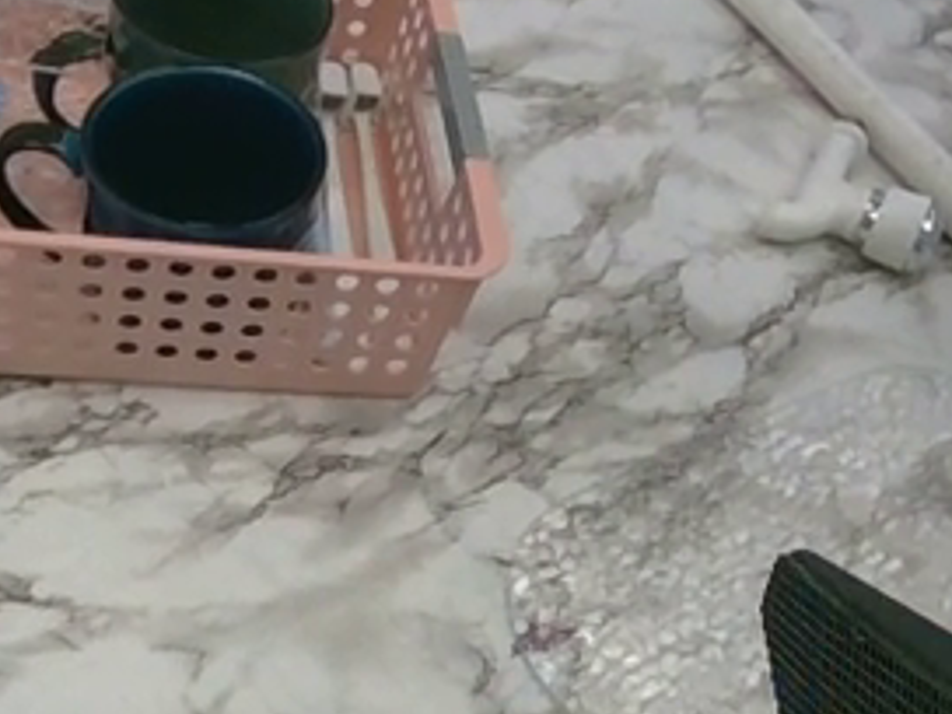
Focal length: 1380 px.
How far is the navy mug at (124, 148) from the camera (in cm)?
49.9
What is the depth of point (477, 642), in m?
0.496
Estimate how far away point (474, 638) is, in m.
0.496
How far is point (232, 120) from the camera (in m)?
0.529
